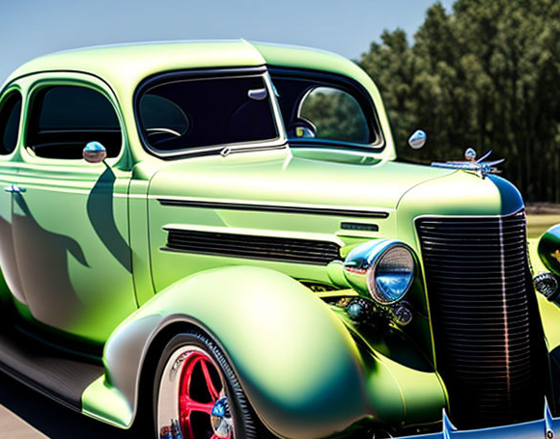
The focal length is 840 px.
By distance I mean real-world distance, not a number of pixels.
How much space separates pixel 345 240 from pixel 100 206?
5.13 feet

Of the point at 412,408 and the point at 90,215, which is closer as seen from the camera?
the point at 412,408

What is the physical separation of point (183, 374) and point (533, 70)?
40.8m

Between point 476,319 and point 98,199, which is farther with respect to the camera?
point 98,199

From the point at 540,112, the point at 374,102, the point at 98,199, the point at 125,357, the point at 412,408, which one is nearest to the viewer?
the point at 412,408

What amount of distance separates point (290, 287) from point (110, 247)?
5.04 ft

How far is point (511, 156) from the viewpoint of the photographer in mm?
45590

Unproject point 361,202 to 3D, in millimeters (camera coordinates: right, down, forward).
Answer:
(359, -76, 3668)

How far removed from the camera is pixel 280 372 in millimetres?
3042

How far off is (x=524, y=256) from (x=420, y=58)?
39469 mm

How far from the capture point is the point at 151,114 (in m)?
4.89

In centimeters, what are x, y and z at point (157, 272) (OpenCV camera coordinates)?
(-62, 27, 429)

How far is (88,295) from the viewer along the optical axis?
473 cm

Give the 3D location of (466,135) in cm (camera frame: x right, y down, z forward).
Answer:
(929, -417, 4154)

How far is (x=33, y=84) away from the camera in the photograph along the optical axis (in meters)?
5.46

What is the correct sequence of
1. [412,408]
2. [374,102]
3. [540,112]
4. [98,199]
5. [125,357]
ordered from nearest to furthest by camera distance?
[412,408] < [125,357] < [98,199] < [374,102] < [540,112]

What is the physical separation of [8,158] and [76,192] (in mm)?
1121

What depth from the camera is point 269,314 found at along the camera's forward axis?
320cm

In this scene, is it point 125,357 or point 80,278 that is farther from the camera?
point 80,278

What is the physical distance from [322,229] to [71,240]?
174cm

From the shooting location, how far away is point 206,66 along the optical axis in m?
4.76

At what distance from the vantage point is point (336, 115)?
6.19 m

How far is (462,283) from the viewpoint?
341cm
